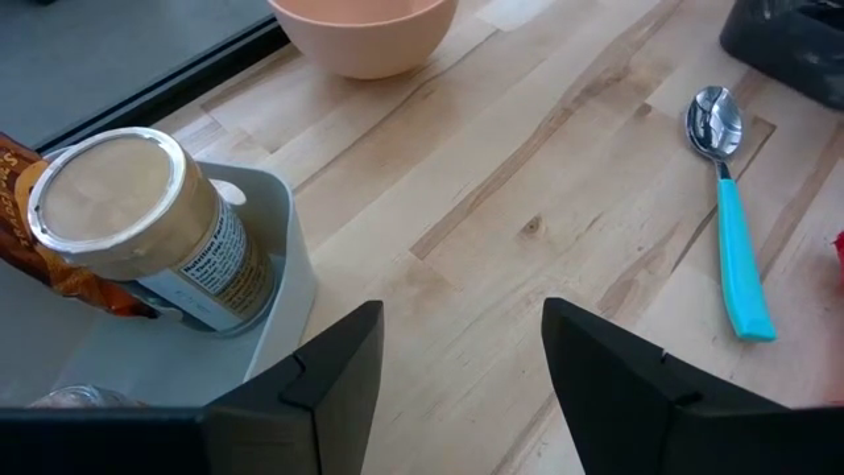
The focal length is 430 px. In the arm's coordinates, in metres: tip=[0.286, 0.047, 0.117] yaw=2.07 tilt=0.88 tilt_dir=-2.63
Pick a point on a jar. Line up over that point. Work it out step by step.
Jar: pixel (145, 226)
Spot straight below the gripper: (449, 405)
Gap right in the image ≈ -0.110 m
Gap up in the image ≈ 0.041 m
Image right, in the arm's axes = (cos(yaw), sin(yaw)) = (cos(2.07), sin(2.07)) = (-0.479, 0.878)
Image up, in the arm's axes = (-sin(yaw), cos(yaw)) = (-0.878, -0.479)
Move = gap right × image right + gap up × image up = -0.110 × (-0.479, 0.878) + 0.041 × (-0.878, -0.479) = (0.017, -0.116) m
Goal = tip + move = (0.286, 0.047) + (0.017, -0.116) = (0.303, -0.069) m
Length of the move = √(0.017² + (-0.116)²) = 0.117 m
Lined up to begin with (within 0.02 m)? 0.117 ≥ 0.02, so no
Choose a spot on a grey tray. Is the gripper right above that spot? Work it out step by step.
Grey tray: pixel (285, 285)
Spot straight below the gripper: (449, 405)
Gap right in the image ≈ -0.077 m
Gap up in the image ≈ 0.044 m
Image right, in the arm's axes = (cos(yaw), sin(yaw)) = (cos(2.07), sin(2.07)) = (-0.479, 0.878)
Image up, in the arm's axes = (-sin(yaw), cos(yaw)) = (-0.878, -0.479)
Move = gap right × image right + gap up × image up = -0.077 × (-0.479, 0.878) + 0.044 × (-0.878, -0.479) = (-0.002, -0.089) m
Goal = tip + move = (0.286, 0.047) + (-0.002, -0.089) = (0.284, -0.042) m
Length of the move = √((-0.002)² + (-0.089)²) = 0.089 m
Lined up (within 0.02 m)? 0.089 ≥ 0.02, so no
